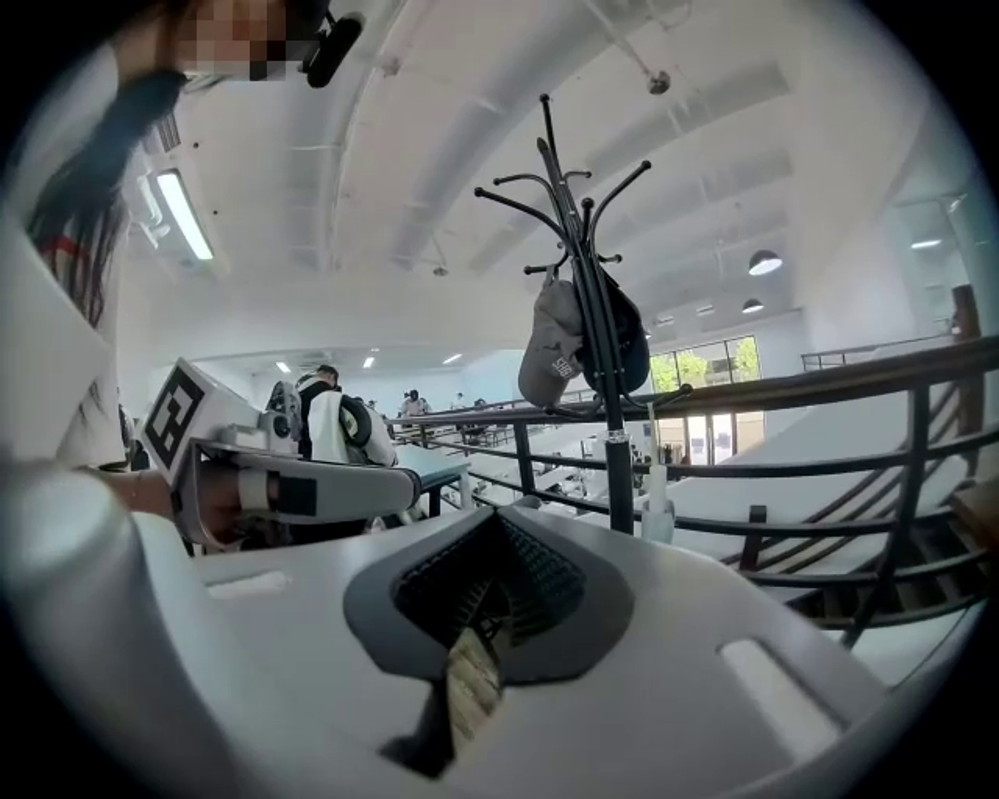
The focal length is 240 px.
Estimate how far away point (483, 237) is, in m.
3.374
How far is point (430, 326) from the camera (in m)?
4.213
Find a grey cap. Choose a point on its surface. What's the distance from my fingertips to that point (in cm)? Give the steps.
Where the fingertips would meet: at (484, 505), depth ≈ 10.7 cm
Grey cap: at (550, 364), depth ≈ 45.7 cm
Ahead = object depth − fingertip depth = 45.7 − 10.7 = 35.0 cm
Right of the fingertips ≈ 10.8 cm
Down from the fingertips ≈ -11.3 cm
Distance = √(ahead² + right² + down²) = √(35.0² + 10.8² + (-11.3)²) = 38.3 cm
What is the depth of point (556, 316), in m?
0.441
